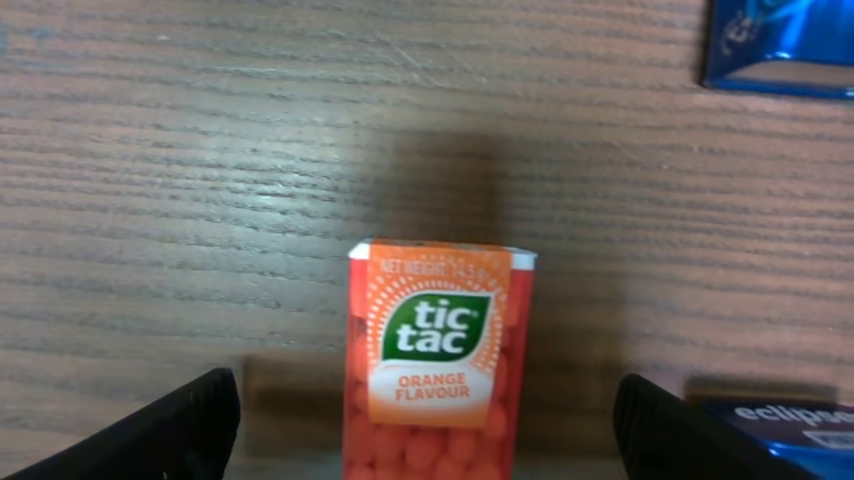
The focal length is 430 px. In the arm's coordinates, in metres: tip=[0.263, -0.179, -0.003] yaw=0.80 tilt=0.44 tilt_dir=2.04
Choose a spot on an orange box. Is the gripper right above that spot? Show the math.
Orange box: at (434, 360)
Where the gripper would land: (419, 401)
Error right in the image ≈ 0.002 m
Error up in the image ≈ 0.016 m
Image right, in the arm's axes = (cos(yaw), sin(yaw)) = (cos(0.80), sin(0.80)) = (0.697, 0.717)
Image up, in the arm's axes = (-sin(yaw), cos(yaw)) = (-0.717, 0.697)
Move = error right × image right + error up × image up = 0.002 × (0.697, 0.717) + 0.016 × (-0.717, 0.697) = (-0.010, 0.013) m
Target = tip + move = (0.263, -0.179) + (-0.010, 0.013) = (0.253, -0.166) m
Length of the move = √((-0.010)² + 0.013²) = 0.016 m
Lined up (within 0.02 m)? 0.016 < 0.02, so yes
